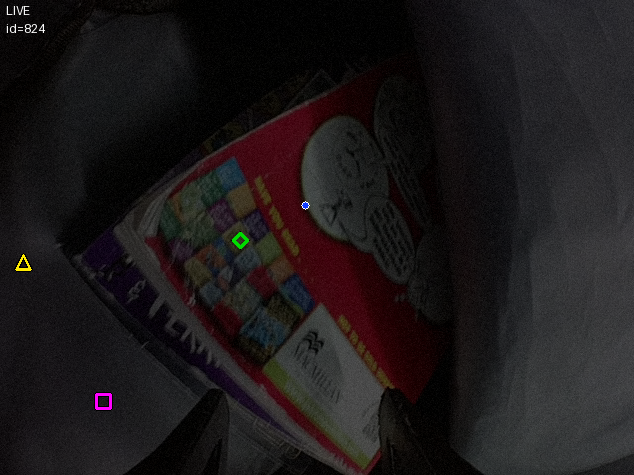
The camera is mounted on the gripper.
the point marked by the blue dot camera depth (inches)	4
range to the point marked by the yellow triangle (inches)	4
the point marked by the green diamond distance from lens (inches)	4
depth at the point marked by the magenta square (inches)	4
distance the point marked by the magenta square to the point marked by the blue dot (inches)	5
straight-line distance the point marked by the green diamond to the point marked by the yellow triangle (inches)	4
